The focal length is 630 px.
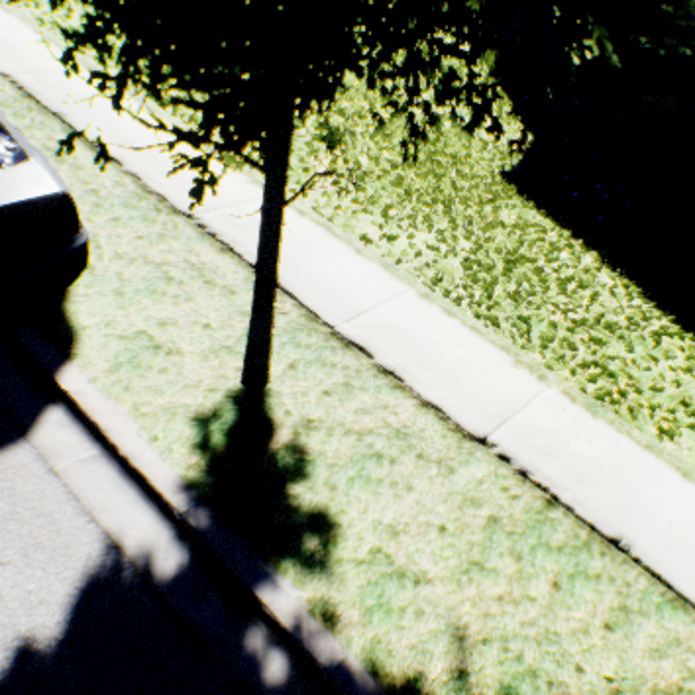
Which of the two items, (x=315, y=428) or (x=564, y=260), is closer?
(x=315, y=428)

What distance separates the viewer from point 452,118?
12.1 feet

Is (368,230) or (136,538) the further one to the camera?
(368,230)

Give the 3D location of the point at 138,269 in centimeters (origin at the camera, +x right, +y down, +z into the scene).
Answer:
(-187, -73, 611)

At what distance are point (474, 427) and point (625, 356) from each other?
96.4 inches

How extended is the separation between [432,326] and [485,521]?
224cm

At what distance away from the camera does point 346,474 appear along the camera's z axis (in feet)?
15.3

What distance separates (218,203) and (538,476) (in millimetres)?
4654

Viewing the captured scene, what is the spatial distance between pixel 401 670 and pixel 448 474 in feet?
4.90

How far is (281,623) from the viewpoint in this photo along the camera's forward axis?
3.80m

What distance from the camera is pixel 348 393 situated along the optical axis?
529 cm

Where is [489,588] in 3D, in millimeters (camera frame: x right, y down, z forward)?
(951, 1565, 4109)

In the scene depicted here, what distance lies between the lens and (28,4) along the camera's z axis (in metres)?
11.4

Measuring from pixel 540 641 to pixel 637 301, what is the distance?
4.86 metres

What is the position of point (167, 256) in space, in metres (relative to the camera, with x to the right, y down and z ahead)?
(-1.68, -0.90, 6.35)

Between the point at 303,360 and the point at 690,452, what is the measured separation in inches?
144

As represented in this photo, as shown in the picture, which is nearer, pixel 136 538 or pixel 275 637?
pixel 275 637

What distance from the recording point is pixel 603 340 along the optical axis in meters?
6.65

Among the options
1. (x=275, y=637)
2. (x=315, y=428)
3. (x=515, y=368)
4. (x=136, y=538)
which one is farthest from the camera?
(x=515, y=368)

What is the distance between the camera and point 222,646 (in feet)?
12.4

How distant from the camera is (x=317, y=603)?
390 cm

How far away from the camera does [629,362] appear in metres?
6.48

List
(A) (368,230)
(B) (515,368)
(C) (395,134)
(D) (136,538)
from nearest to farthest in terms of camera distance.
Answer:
(D) (136,538)
(B) (515,368)
(A) (368,230)
(C) (395,134)
